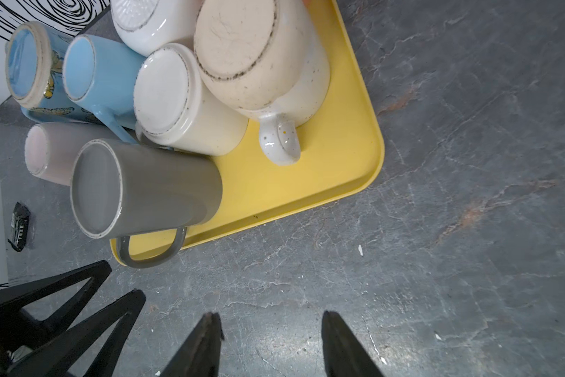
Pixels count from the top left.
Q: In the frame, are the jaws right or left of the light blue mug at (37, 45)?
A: right
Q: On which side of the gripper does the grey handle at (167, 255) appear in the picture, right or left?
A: left
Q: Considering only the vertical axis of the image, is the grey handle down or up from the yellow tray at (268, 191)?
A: down
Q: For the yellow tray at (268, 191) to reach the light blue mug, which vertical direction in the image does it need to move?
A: up
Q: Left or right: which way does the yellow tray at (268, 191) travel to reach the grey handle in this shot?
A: left
